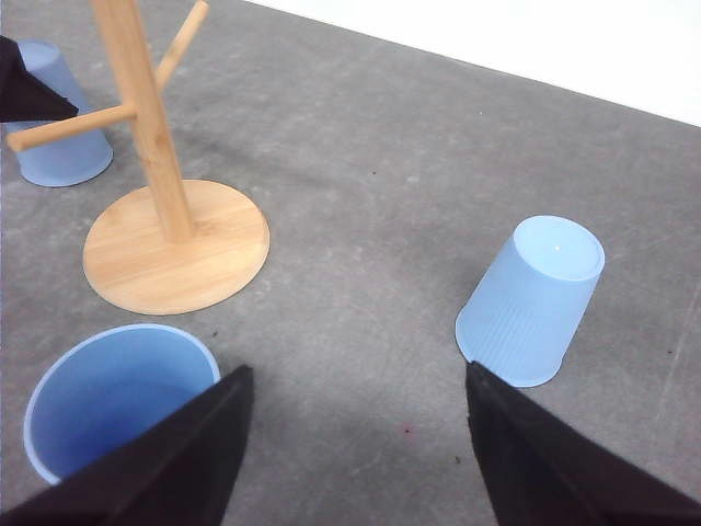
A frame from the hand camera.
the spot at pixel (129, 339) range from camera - 25.6 centimetres
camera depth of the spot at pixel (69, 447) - 24.7 centimetres
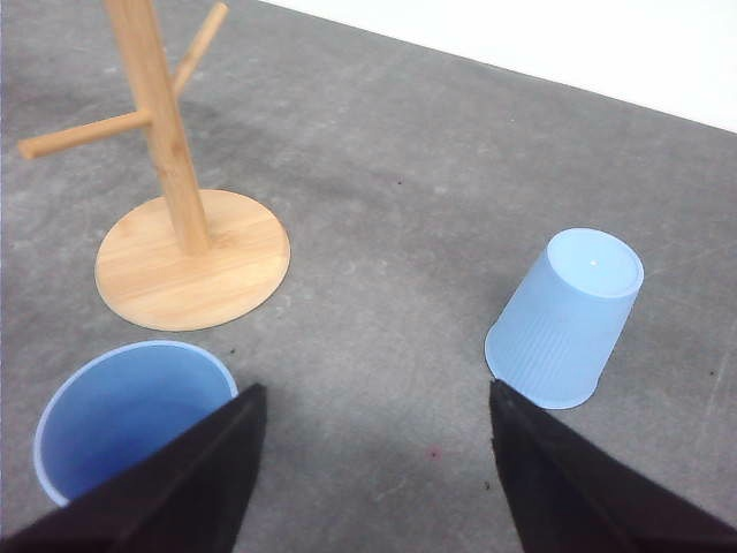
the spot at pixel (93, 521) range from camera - 7.0 centimetres
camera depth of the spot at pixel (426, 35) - 71.8 centimetres
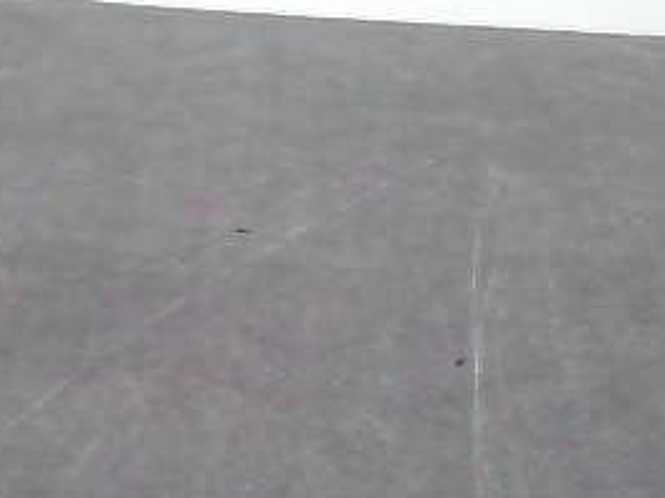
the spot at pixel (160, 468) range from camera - 31.8 centimetres
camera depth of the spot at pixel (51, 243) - 42.7 centimetres
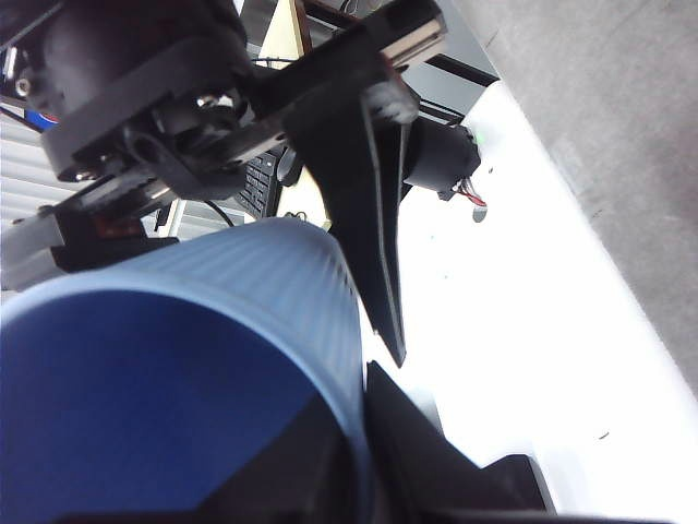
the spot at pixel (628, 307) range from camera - 29.8 centimetres
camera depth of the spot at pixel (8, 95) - 15.9 centimetres
